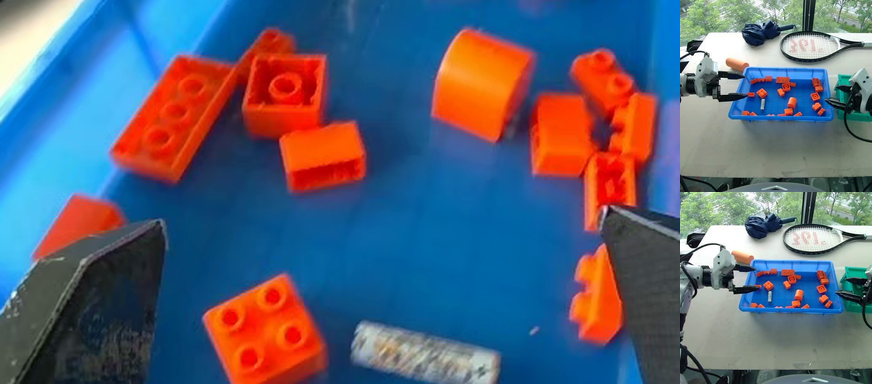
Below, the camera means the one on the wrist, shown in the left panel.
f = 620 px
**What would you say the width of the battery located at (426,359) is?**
1.5 cm.

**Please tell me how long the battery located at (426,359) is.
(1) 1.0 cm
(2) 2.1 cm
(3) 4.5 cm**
(3)

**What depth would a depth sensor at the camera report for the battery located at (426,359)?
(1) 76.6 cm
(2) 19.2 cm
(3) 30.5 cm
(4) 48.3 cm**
(2)

